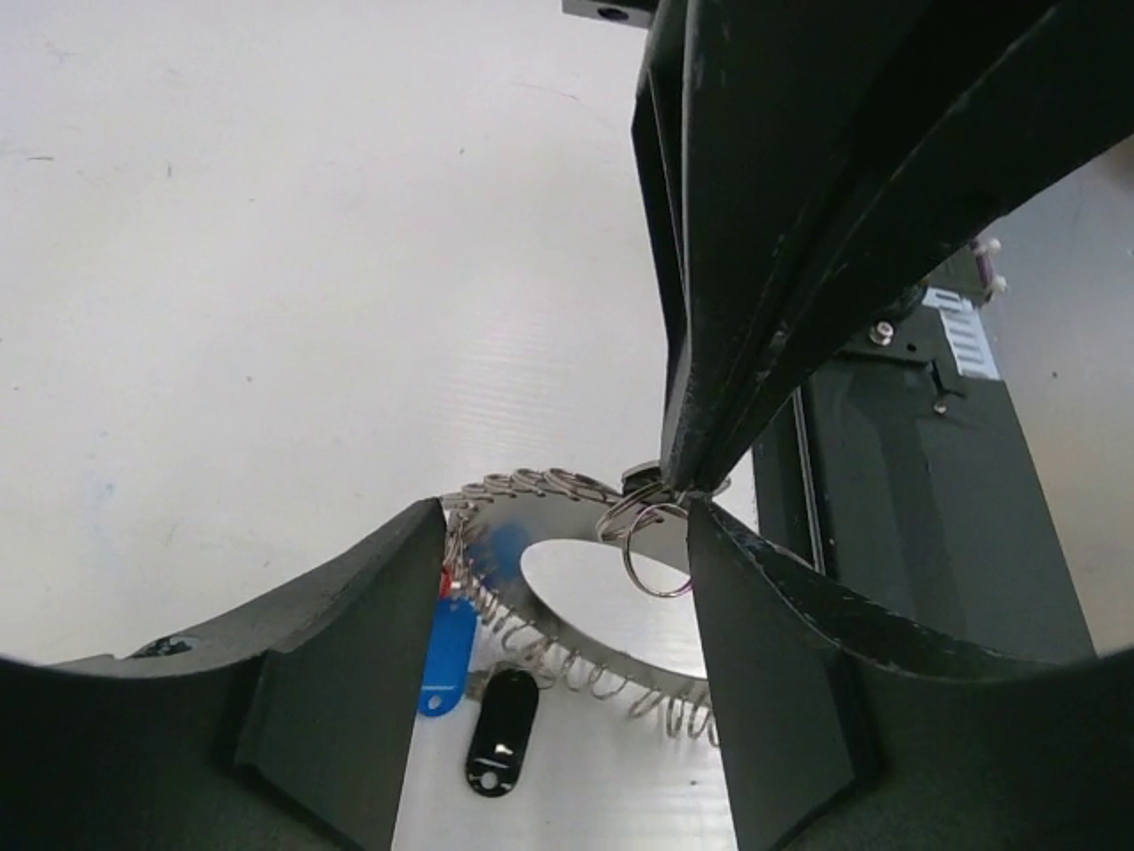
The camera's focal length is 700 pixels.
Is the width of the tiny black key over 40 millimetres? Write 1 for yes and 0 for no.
0
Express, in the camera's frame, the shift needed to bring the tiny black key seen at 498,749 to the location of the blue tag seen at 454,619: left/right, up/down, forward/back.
Left 20 millimetres, up 47 millimetres, forward 15 millimetres.
